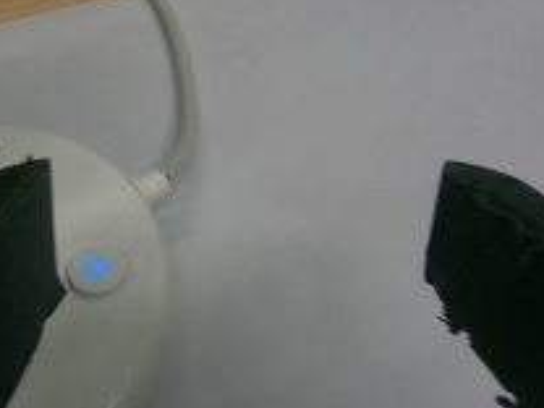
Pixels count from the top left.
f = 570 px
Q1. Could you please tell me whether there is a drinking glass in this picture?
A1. No, there is no drinking glass in the picture.

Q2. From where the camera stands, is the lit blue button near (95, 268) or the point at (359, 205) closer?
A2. Comparing the lit blue button near (95, 268) with the point at (359, 205), the nearer to the camera is the lit blue button near (95, 268).

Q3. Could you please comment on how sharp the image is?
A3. Rather soft and slightly blurry.

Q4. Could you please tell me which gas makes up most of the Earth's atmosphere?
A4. Nitrogen.

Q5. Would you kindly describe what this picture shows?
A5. A rounded white device with a glowing blue power symbol and a pale cable rests on a plain light surface, with dark gripper fingers at the left and right edges.

